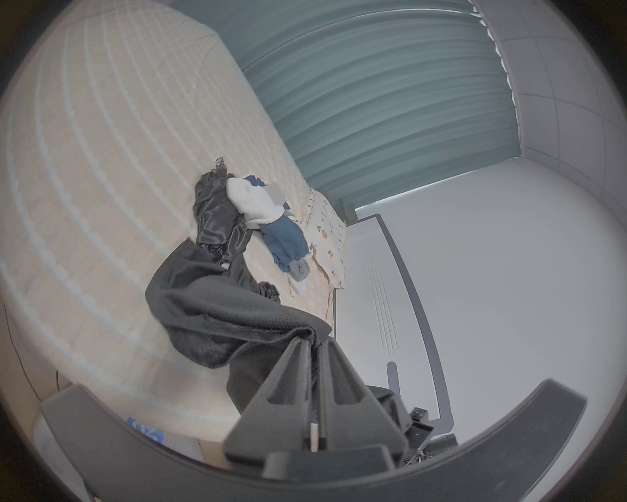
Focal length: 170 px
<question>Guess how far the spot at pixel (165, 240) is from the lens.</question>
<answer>Approximately 25.0 cm.</answer>
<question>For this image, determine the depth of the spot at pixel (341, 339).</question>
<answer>Approximately 74.0 cm.</answer>
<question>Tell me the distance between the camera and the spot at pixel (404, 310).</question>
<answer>Approximately 70.2 cm.</answer>
